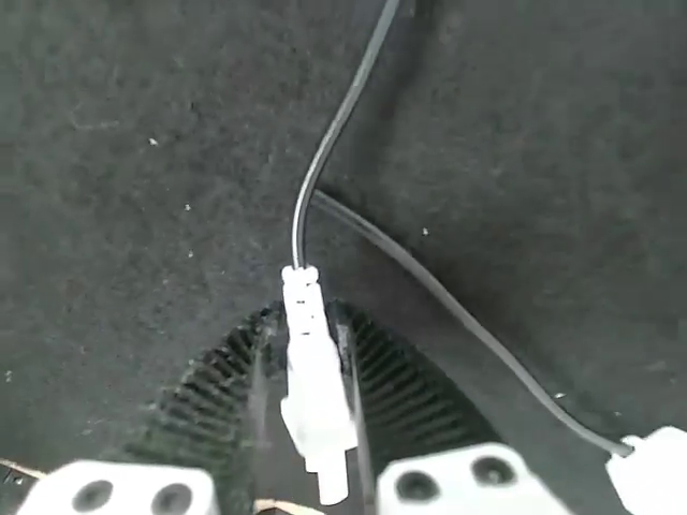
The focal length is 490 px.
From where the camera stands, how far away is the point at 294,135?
11.9 cm

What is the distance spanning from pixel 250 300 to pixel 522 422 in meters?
0.099

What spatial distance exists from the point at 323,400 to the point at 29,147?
9.7 cm

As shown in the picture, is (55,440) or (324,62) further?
(55,440)

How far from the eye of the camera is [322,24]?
106mm

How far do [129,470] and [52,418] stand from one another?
0.415 feet

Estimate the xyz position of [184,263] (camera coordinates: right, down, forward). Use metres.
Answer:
(-0.044, 0.004, 0.139)

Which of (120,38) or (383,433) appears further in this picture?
(120,38)

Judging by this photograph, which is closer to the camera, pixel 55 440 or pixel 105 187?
pixel 105 187

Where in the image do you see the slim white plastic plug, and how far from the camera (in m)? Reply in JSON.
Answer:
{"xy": [313, 403], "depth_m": 0.119}

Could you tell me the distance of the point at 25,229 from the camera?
0.136 meters

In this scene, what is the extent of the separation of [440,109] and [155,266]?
0.089 m

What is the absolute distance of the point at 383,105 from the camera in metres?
0.114

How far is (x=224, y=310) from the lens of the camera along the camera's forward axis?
0.481ft

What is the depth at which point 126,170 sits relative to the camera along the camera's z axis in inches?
4.92

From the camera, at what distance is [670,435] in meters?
0.165

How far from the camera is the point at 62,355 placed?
160mm

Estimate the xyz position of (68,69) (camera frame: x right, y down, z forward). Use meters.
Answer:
(-0.062, -0.042, 0.113)
